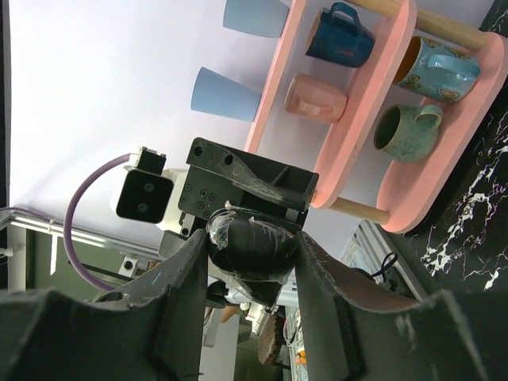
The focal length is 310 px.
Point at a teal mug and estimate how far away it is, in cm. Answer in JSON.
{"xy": [406, 134], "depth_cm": 55.1}
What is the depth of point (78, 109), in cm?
70.9
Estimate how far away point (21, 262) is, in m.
2.612
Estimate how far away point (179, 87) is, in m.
0.684
